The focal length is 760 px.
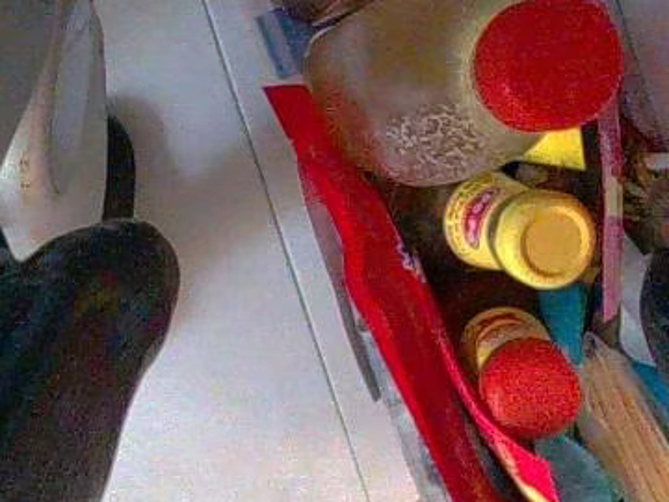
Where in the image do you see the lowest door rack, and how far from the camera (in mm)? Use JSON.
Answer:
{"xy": [456, 389], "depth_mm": 265}

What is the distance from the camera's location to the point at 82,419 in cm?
7.3

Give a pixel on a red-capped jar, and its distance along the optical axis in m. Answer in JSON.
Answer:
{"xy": [467, 86], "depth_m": 0.229}

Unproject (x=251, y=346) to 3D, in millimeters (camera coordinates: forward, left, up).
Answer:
(648, 71, -81)

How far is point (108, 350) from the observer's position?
79 mm

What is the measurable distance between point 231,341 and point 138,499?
158 mm

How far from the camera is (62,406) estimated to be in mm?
68

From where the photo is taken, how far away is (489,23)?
207 mm

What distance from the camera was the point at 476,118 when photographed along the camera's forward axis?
23.5 cm

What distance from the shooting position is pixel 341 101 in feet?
0.869

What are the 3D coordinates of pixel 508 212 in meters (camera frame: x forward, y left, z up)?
(0.245, -0.056, 0.013)

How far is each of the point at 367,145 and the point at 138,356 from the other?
0.596ft

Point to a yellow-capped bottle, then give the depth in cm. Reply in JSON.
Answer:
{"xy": [524, 235], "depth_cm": 24.1}

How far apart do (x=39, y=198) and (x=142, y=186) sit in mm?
355

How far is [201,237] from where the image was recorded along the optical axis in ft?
2.059

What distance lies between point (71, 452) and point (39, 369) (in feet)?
0.036

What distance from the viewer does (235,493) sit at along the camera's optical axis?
66.4cm

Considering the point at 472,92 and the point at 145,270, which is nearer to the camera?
the point at 145,270

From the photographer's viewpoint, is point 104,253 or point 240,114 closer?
point 104,253

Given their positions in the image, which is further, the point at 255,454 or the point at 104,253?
the point at 255,454
